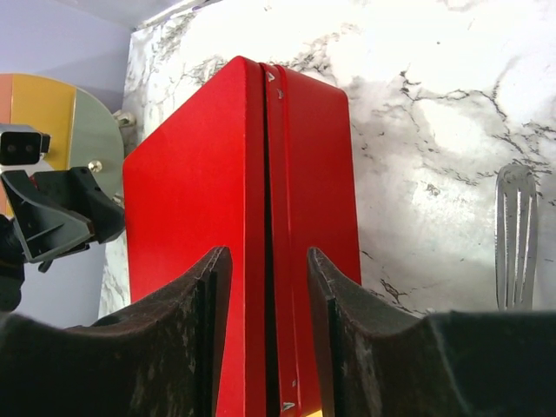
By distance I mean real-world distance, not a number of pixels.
The segment joining the spot at (230, 400) and the spot at (253, 135) has a length of 13cm.
The camera sees the spot at (334, 15) at a depth of 24cm.
Between the spot at (230, 400) and the spot at (388, 256), the more distant from the lens is the spot at (388, 256).
